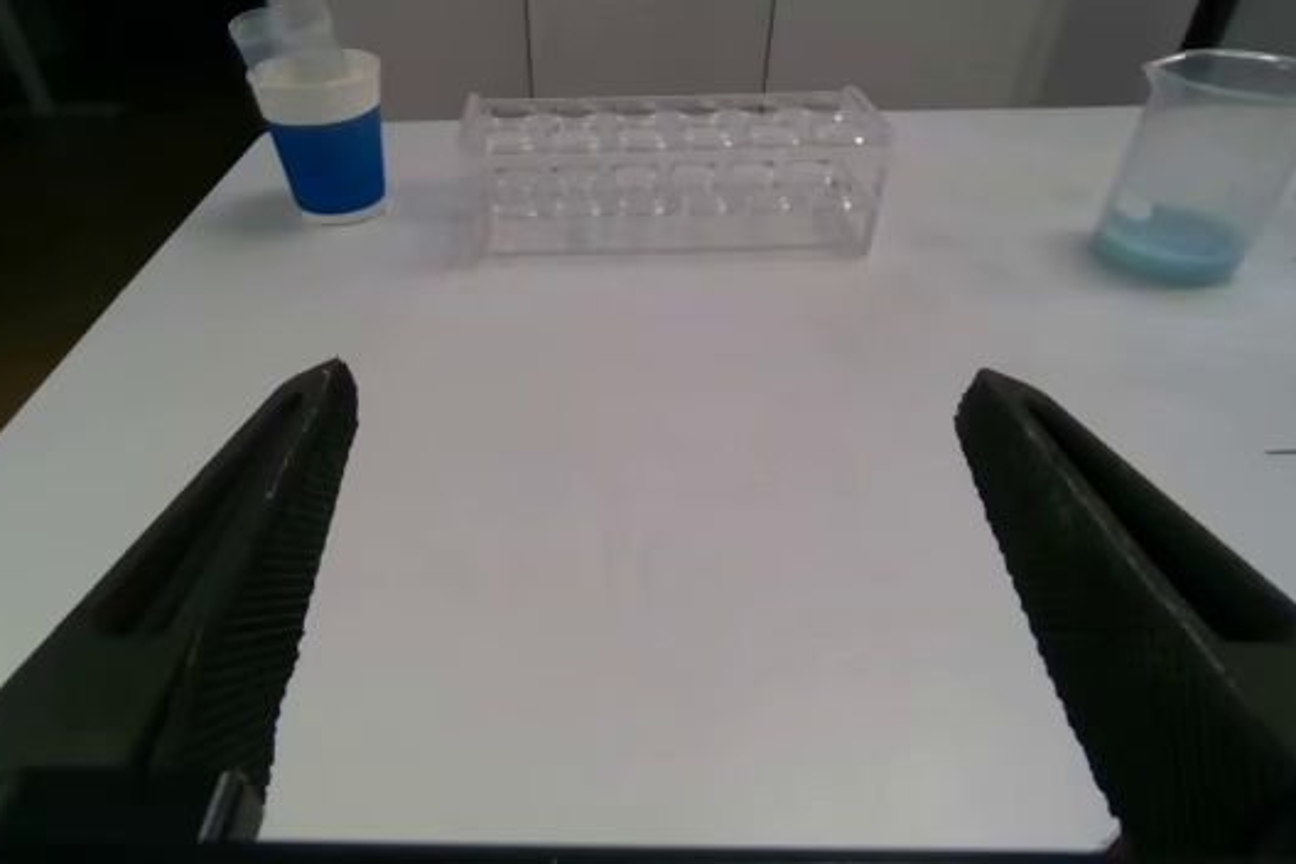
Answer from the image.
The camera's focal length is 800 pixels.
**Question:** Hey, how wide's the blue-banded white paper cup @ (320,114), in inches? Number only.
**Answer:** 2.5

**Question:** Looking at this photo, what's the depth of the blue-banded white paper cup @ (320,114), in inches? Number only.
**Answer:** 18.1

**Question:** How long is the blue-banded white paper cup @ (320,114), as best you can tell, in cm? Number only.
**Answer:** 8.7

